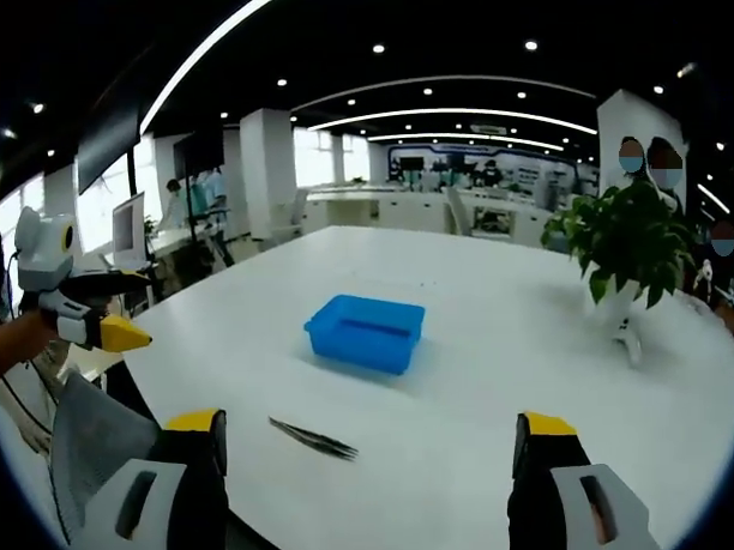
> Estimate the camera's range to point 324,248.
(a) 143 cm
(b) 214 cm
(c) 64 cm
(d) 95 cm
d
> 50 cm: is point 252,436 farther than that from the camera?
(a) Yes
(b) No
b
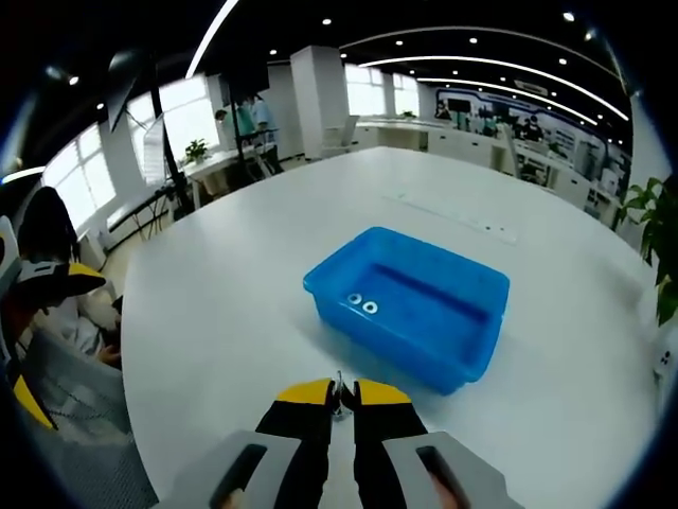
> Estimate the camera's range to point 273,298.
(a) 16 cm
(b) 10 cm
(c) 26 cm
(d) 6 cm
c
> 700 cm: is point 299,106 farther than that from the camera?
(a) Yes
(b) No
b
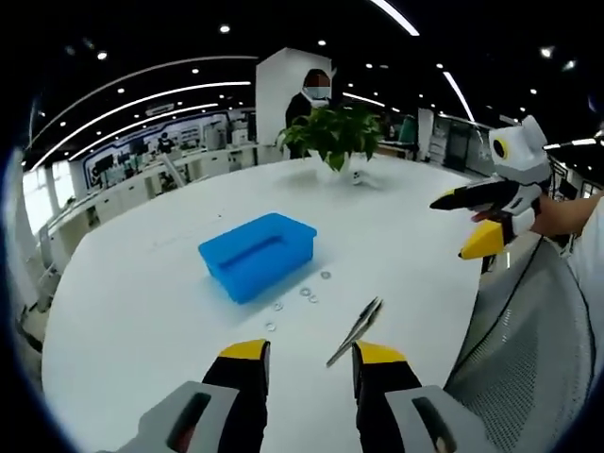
> Estimate the camera's range to point 385,353.
(a) 16 cm
(b) 5 cm
(c) 8 cm
c
> 100 cm: is point 257,103 farther than that from the camera?
(a) No
(b) Yes
b
